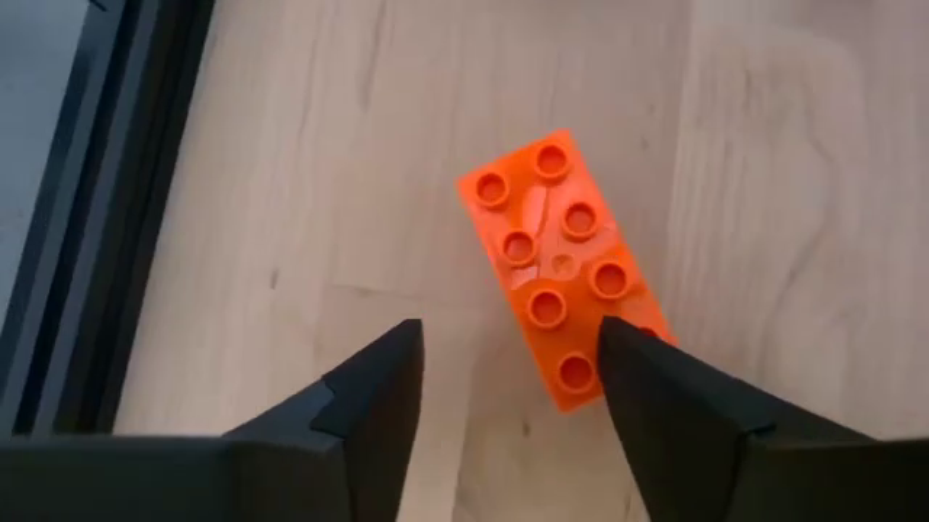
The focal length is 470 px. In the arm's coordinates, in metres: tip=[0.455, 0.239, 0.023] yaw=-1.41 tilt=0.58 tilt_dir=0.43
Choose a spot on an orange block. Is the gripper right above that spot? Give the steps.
Orange block: at (569, 271)
Where the gripper would land: (517, 349)
Error right in the picture ~ 0.014 m
Error up in the picture ~ 0.017 m
Picture right, in the arm's axes = (cos(yaw), sin(yaw)) = (cos(-1.41), sin(-1.41)) = (0.160, -0.987)
Picture up, in the arm's axes = (-sin(yaw), cos(yaw)) = (0.987, 0.160)
Move = error right * picture right + error up * picture up = 0.014 * (0.160, -0.987) + 0.017 * (0.987, 0.160) = (0.019, -0.011) m
New position = tip + move = (0.455, 0.239) + (0.019, -0.011) = (0.474, 0.228) m
Length of the move = sqrt(0.019**2 + (-0.011)**2) = 0.022 m
Lined up (within 0.02 m)? 0.022 >= 0.02, so no
